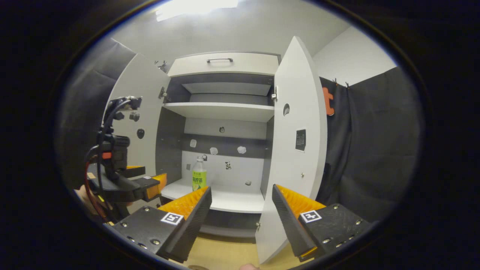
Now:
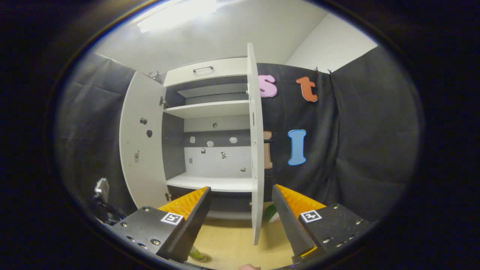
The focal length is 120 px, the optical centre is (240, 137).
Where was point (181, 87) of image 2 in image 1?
[189, 79]
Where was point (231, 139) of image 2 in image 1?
[239, 148]
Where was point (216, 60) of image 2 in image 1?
[237, 52]
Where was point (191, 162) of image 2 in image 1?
[188, 169]
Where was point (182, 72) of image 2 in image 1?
[192, 62]
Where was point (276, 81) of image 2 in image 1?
hidden
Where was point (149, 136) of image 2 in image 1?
[140, 135]
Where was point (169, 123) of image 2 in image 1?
[168, 121]
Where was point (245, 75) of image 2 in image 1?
[270, 76]
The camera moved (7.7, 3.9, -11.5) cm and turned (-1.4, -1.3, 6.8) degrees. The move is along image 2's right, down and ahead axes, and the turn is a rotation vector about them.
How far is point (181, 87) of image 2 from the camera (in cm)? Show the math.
In image 1: (189, 79)
Lens distortion: too large to triangulate
Depth ≈ 59.8 cm
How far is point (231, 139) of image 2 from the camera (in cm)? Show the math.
In image 1: (239, 148)
Lens distortion: small
Without the rotation = (239, 148) rotated by (1.4, 1.3, -6.8) degrees = (243, 145)
Parallax in x = 243 − 231 = 12 px
Pixels from centre = 243 − 240 = 3 px
Depth = (focal length × move right − pixels from centre × move ahead) ÷ parallax = (120 × 7.7 − 3 × (-11.5)) ÷ 12 = (924 − (-34.5)) ÷ 12 = 958.5 ÷ 12 = 79.9 cm
